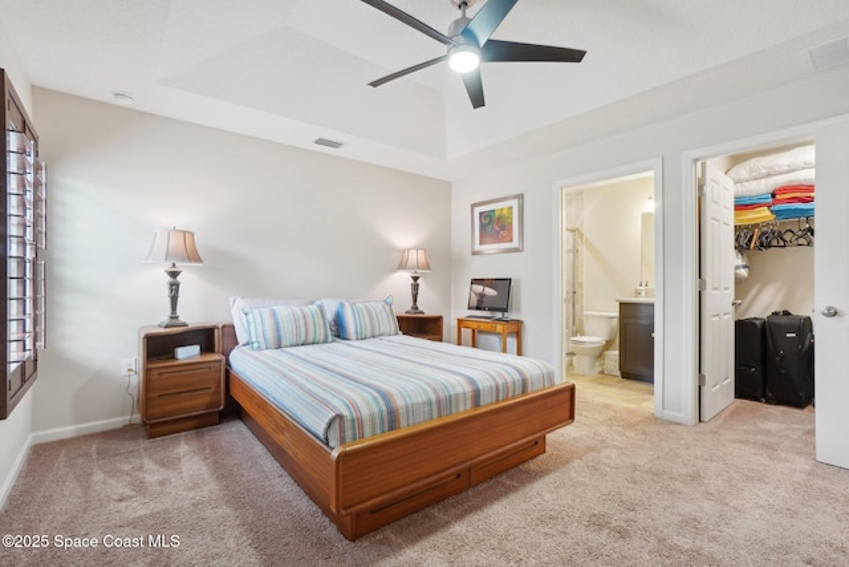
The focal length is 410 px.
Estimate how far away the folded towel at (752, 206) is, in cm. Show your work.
Endpoints: (734, 208), (771, 204)
Physical size ≈ 36.1 cm
Apparent size = √((771 − 734)² + (208 − 204)²) = 37 px
Distance from the camera = focal length × physical size ÷ apparent size = 410 × 36.1 ÷ 37 = 400.0 cm
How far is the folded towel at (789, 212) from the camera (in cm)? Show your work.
Endpoints: (771, 212), (814, 210)
Physical size ≈ 37.5 cm
Apparent size = √((814 − 771)² + (212 − 210)²) = 43 px
Distance from the camera = focal length × physical size ÷ apparent size = 410 × 37.5 ÷ 43 = 357.6 cm
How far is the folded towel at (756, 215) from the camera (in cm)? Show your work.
Endpoints: (734, 220), (774, 215)
Physical size ≈ 38.3 cm
Apparent size = √((774 − 734)² + (220 − 215)²) = 40 px
Distance from the camera = focal length × physical size ÷ apparent size = 410 × 38.3 ÷ 40 = 392.6 cm
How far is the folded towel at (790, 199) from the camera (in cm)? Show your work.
Endpoints: (772, 199), (814, 197)
Physical size ≈ 36.9 cm
Apparent size = √((814 − 772)² + (199 − 197)²) = 42 px
Distance from the camera = focal length × physical size ÷ apparent size = 410 × 36.9 ÷ 42 = 360.2 cm
